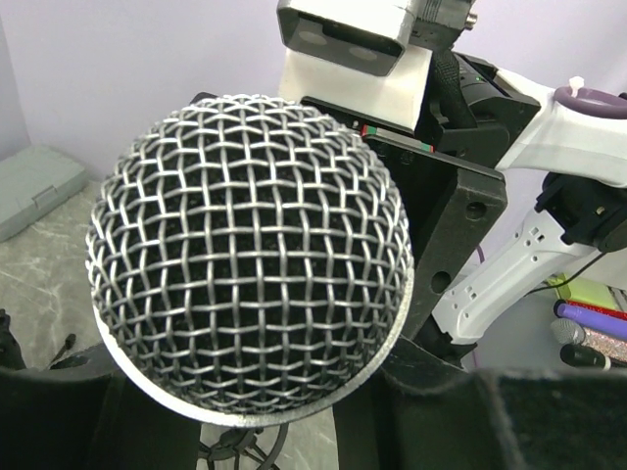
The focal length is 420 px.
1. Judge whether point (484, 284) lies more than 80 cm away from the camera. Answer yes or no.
no
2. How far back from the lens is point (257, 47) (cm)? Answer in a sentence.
The camera is separated from point (257, 47) by 63.2 cm.
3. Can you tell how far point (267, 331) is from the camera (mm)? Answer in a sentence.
The camera is separated from point (267, 331) by 66 mm.
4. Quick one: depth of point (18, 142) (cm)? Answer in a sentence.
Looking through the camera, point (18, 142) is about 75.2 cm away.
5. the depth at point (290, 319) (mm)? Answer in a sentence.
From the lens, point (290, 319) is about 66 mm away.
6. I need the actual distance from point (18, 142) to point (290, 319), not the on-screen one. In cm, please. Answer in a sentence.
The 3D distance between point (18, 142) and point (290, 319) comes to 89.7 cm.
